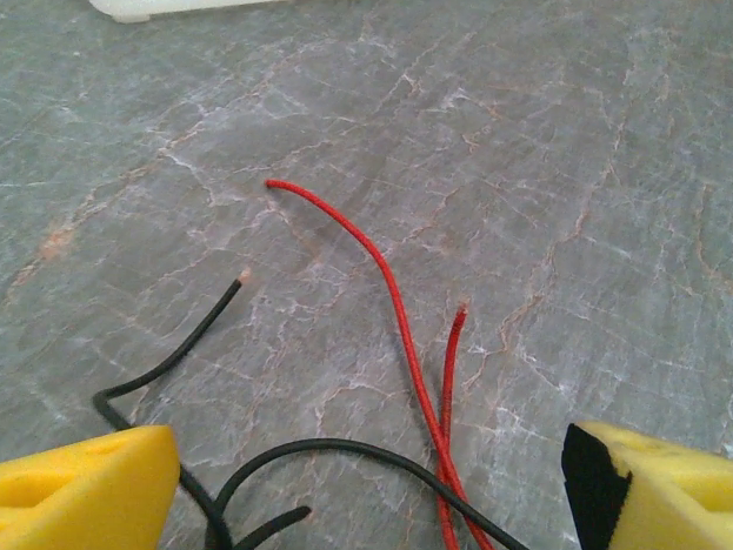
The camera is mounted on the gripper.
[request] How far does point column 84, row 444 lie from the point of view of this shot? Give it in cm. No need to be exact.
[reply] 8
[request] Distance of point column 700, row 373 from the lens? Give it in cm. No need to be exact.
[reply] 18
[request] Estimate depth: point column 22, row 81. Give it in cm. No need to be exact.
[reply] 23
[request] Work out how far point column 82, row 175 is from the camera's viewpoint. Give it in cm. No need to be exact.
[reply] 20
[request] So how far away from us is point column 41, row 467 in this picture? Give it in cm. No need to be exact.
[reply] 7
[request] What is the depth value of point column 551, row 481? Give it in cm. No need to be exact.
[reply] 15
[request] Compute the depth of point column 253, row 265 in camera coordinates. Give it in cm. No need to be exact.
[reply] 18
